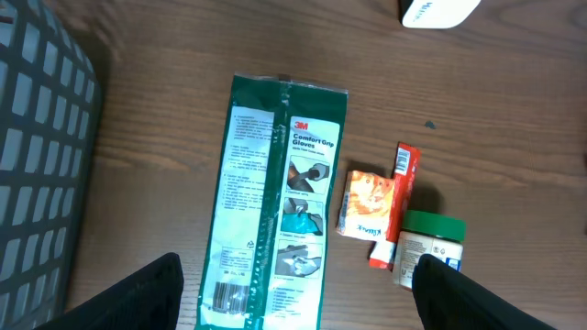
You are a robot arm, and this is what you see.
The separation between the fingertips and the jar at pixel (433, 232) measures 260 mm.
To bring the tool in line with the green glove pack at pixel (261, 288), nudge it left.
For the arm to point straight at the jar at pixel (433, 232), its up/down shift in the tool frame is 126 mm down.
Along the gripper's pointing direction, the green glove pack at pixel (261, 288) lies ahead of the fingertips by 159 mm.
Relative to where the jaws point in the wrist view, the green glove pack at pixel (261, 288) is 189 mm down.
